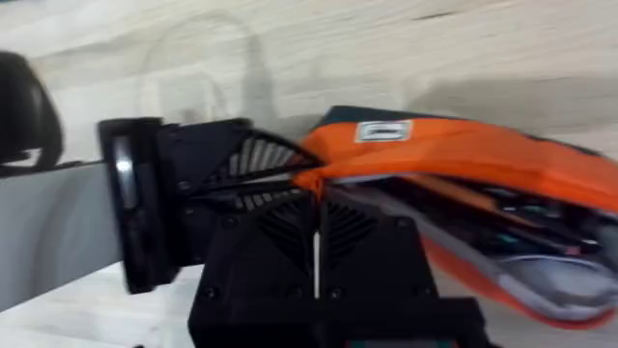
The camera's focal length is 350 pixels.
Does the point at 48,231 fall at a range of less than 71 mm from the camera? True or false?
false
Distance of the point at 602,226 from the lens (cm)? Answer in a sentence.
From the viewpoint of this photo, the point at 602,226 is 21.5 cm away.
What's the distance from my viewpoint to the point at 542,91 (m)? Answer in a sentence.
The distance between the lens and the point at 542,91 is 0.256 m.
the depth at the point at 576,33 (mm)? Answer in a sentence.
The point at 576,33 appears at a camera distance of 246 mm.
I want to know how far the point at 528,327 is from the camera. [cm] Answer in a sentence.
The camera sees the point at 528,327 at a depth of 27.3 cm.
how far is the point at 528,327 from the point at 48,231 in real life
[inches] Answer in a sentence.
The point at 528,327 lies at a distance from the point at 48,231 of about 12.7 in.
